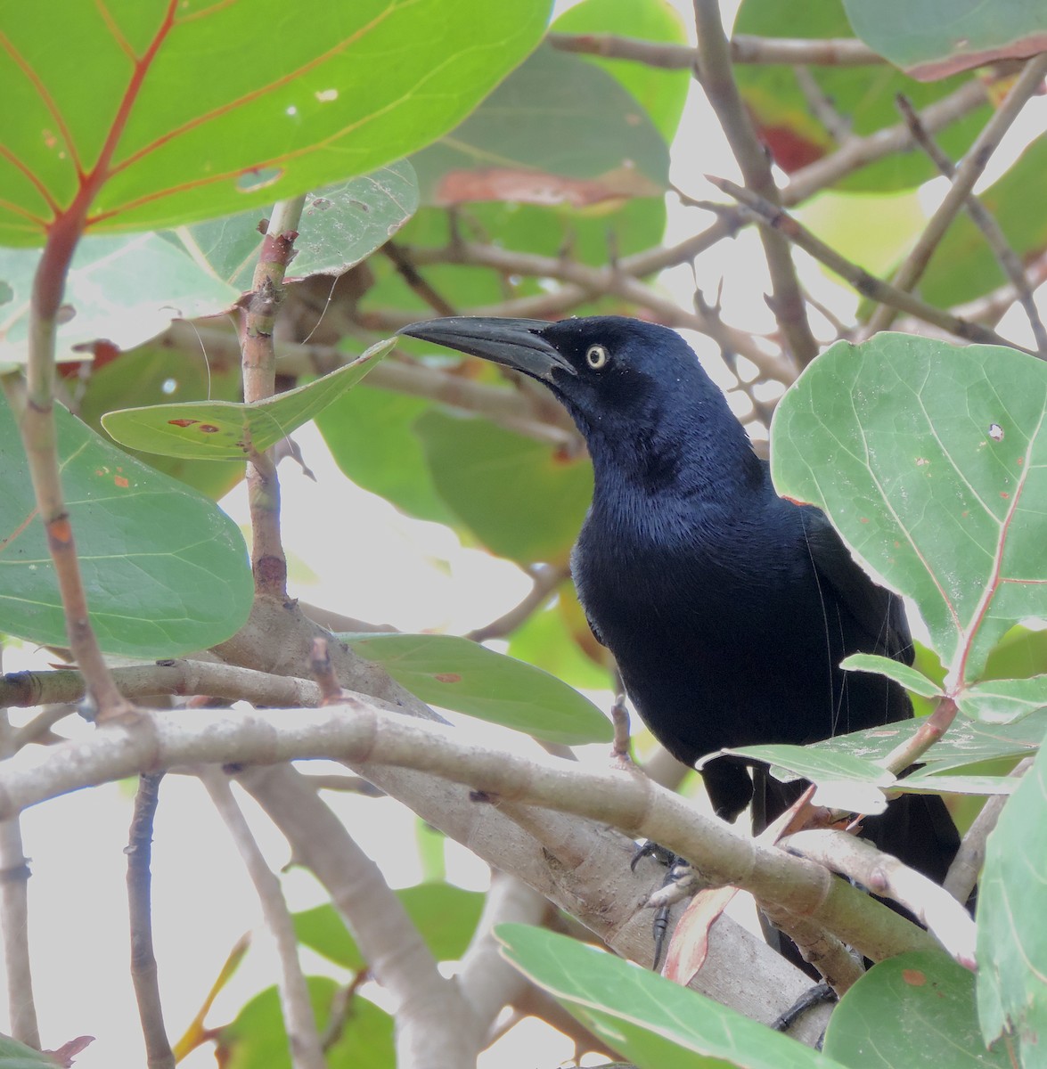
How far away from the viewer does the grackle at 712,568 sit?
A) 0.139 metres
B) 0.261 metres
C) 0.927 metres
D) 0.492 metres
D)
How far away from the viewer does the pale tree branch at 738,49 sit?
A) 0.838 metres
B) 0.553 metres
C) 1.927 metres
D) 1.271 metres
B)
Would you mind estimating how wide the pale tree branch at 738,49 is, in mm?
7 millimetres
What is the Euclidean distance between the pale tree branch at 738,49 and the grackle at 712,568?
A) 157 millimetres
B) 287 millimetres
A)
